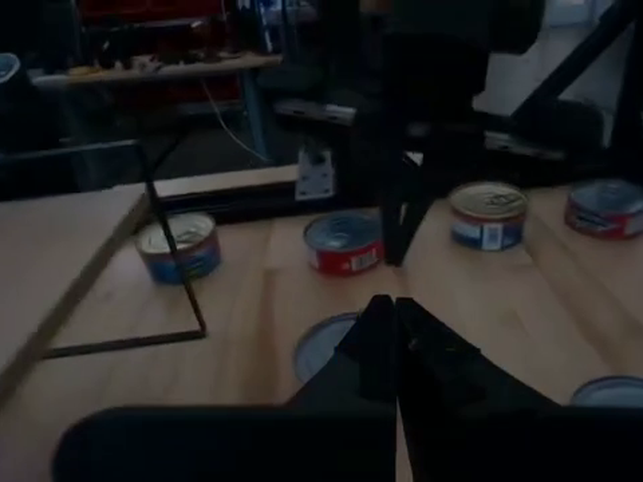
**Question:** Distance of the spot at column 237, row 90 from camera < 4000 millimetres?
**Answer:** Yes.

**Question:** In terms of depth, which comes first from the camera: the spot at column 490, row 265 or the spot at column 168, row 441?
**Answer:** The spot at column 168, row 441.

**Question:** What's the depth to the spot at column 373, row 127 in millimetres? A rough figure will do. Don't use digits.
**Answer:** Two hundred twenty-four millimetres.

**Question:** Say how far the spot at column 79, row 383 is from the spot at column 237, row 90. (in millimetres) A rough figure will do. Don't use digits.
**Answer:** Three thousand sixty-seven millimetres.

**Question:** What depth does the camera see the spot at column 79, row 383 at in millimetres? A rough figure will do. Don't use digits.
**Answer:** Three hundred sixty-four millimetres.

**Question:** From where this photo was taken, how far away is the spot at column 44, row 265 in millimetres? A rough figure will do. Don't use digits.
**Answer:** Two hundred forty-one millimetres.

